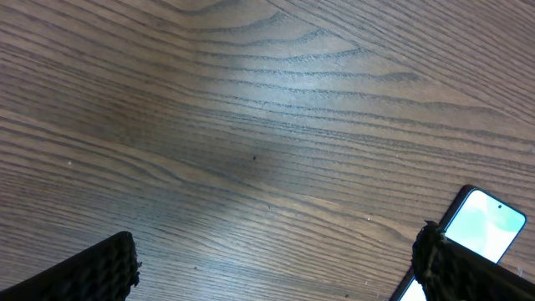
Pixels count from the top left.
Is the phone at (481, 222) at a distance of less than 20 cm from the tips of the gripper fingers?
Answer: No
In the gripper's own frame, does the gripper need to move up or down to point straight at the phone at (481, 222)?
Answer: Down
